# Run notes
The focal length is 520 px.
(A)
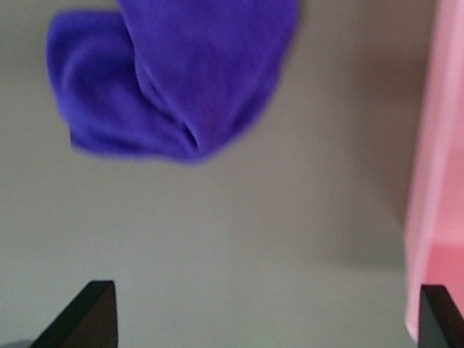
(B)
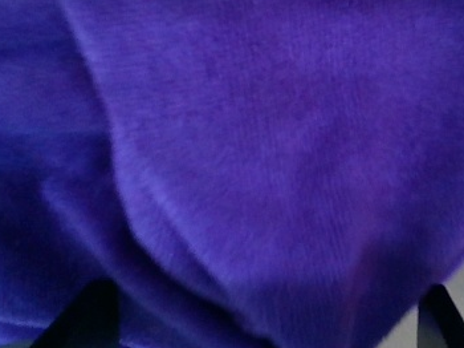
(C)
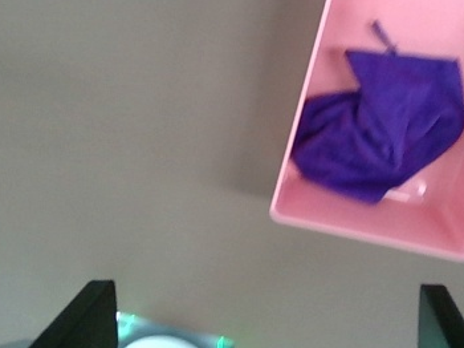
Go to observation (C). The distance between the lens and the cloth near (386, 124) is 57.2 cm.
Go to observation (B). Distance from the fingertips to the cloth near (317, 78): 8.4 cm.
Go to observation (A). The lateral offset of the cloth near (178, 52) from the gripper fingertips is 8.1 cm left.
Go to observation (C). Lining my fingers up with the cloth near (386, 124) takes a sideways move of 10.3 cm right.
